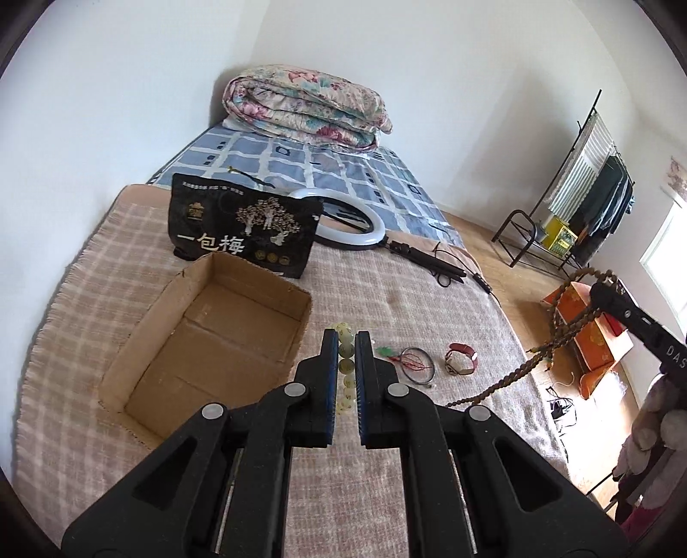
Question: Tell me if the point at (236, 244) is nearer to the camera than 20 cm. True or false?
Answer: false

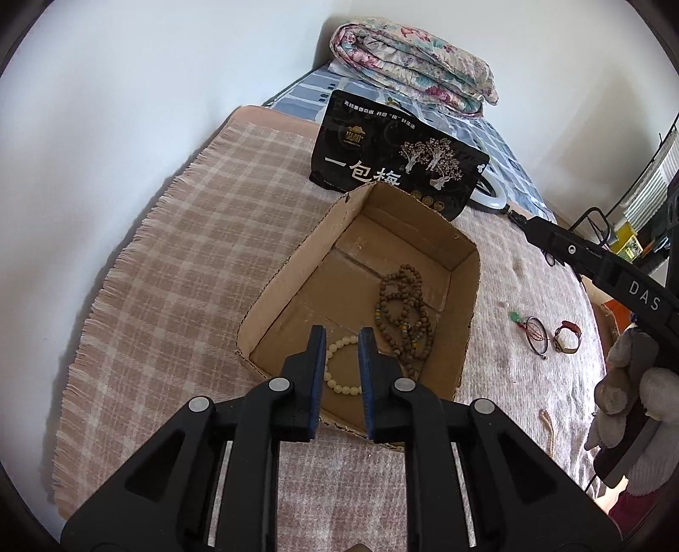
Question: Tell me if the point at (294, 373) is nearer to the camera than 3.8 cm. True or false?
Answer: false

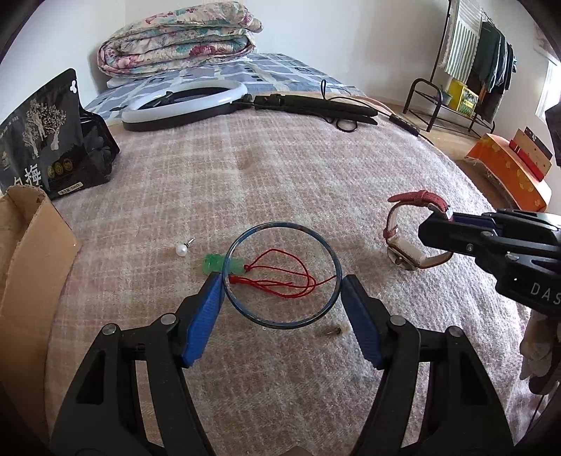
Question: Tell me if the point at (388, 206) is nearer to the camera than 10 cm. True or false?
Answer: false

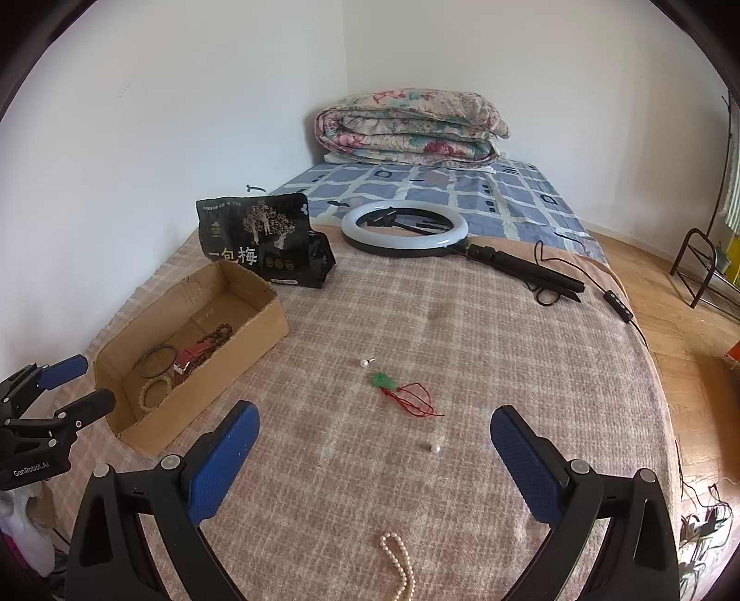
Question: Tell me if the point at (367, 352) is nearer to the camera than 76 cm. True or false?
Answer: true

